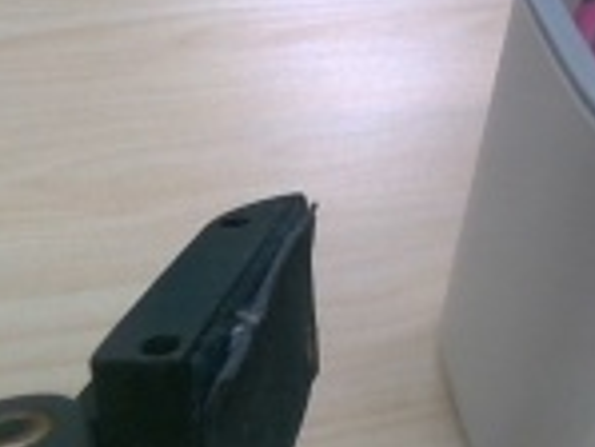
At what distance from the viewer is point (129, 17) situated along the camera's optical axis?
0.33 metres

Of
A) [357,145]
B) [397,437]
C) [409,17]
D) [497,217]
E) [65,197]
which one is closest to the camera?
[497,217]

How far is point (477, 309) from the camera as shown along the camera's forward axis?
191 mm

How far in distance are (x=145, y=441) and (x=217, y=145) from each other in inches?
8.35

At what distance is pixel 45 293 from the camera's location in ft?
0.78

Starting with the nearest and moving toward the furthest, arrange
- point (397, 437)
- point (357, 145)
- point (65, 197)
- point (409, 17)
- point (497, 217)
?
point (497, 217) < point (397, 437) < point (65, 197) < point (357, 145) < point (409, 17)

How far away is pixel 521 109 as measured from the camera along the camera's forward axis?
0.504 ft

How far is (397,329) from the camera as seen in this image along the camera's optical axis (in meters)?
0.23

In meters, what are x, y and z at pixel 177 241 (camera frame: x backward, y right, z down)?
(-0.253, -0.031, 0.005)

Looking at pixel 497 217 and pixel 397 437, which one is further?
pixel 397 437

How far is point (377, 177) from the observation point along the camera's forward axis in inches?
10.87

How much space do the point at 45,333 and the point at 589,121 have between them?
152 mm

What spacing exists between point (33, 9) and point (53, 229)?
0.11 meters

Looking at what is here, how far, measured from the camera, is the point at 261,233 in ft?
0.31

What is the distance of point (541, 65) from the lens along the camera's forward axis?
0.14m

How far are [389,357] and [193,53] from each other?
0.14 metres

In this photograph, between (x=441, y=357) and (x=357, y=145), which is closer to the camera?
(x=441, y=357)

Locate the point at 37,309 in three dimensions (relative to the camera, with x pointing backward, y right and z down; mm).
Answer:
(-235, -62, 21)

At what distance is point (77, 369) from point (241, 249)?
14.4 cm

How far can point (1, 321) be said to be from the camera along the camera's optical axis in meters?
0.23

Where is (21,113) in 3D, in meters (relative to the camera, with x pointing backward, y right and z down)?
(-0.286, -0.081, -0.034)

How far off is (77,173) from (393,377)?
0.365 ft
